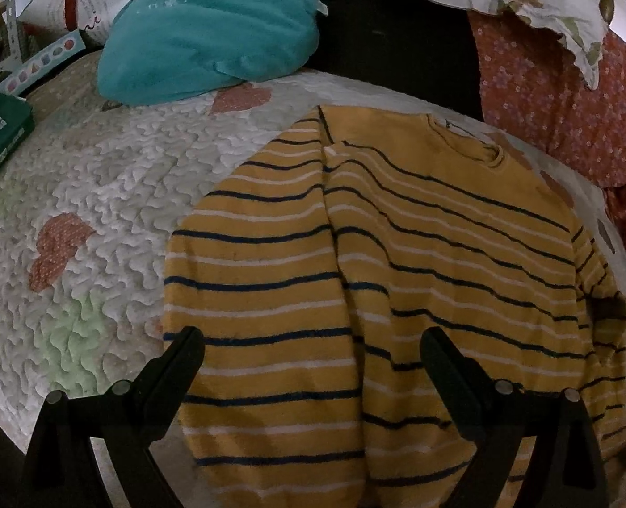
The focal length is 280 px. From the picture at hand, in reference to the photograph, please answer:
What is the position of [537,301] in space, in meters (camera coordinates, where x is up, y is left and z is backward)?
(-0.047, -0.221, -0.198)

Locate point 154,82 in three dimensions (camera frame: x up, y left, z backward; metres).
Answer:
(0.249, 0.231, -0.288)

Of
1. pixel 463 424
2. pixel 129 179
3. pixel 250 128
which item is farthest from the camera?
pixel 250 128

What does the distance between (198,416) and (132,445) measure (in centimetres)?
10.3

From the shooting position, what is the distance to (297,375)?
15.9cm

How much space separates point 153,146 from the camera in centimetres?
28.4

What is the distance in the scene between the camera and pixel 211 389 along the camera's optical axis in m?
0.146

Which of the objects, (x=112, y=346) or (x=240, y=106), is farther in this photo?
(x=240, y=106)

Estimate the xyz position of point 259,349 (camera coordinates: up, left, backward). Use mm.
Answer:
(-62, 35, -166)

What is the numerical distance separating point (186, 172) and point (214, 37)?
0.213 meters

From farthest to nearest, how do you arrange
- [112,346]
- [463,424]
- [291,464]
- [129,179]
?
1. [129,179]
2. [112,346]
3. [291,464]
4. [463,424]

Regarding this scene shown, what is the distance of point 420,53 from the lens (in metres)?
0.376

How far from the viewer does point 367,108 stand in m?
0.347

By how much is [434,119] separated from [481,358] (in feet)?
1.141

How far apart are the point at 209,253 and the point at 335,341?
0.380 ft

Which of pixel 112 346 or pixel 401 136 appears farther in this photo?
pixel 401 136

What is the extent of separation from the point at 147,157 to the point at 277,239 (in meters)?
0.208

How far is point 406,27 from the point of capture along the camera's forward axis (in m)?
0.345

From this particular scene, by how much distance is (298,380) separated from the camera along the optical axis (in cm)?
15.7

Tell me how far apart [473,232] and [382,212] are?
0.104 m

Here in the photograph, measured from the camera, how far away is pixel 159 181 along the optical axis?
0.844 feet

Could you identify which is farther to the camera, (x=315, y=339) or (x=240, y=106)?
(x=240, y=106)

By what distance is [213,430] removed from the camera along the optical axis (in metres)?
0.132
